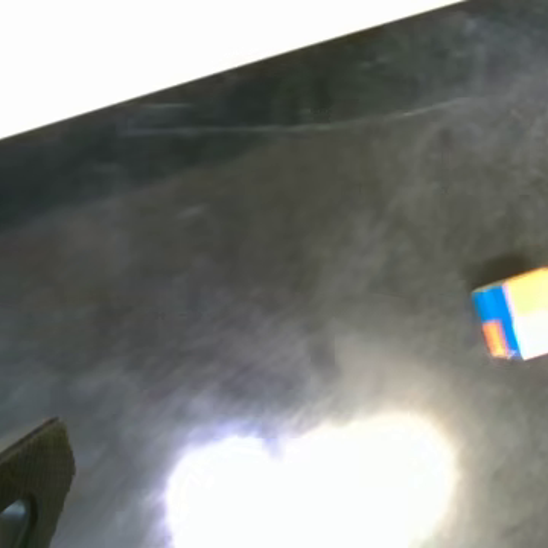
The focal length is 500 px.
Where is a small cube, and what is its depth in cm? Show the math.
Pixel: (535, 311)
Opposite edges: (520, 274), (546, 353)
Span in pixels = √((546 - 520)² + (353 - 274)²) = 83 px
True span ≈ 5.6 cm
Distance from the camera = focal length · true span / span in pixels = 500 · 5.6 / 83 = 33.7 cm
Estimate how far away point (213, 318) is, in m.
0.36
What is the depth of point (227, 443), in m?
0.35
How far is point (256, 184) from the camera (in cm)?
36.8
